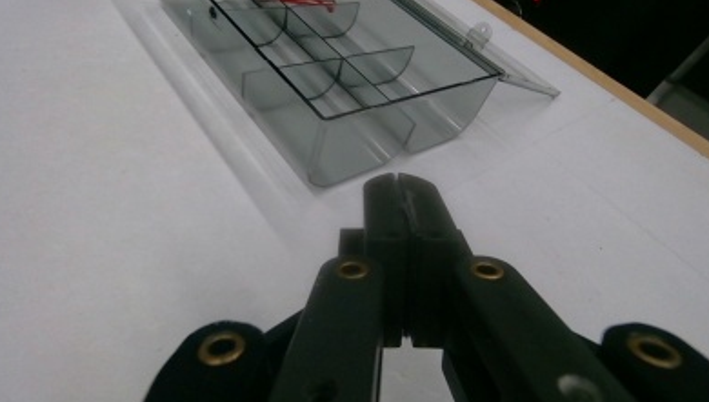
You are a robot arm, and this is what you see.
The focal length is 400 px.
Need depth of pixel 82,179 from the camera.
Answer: ~15.8 centimeters.
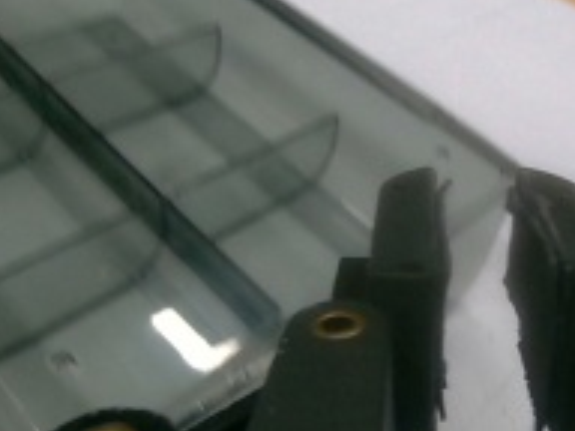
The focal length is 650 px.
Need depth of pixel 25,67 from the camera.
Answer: ~20.6 centimeters.
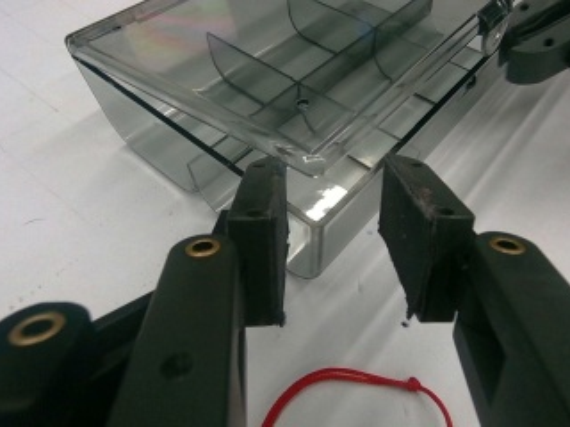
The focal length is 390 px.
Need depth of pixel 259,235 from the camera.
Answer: ~7.9 centimeters.
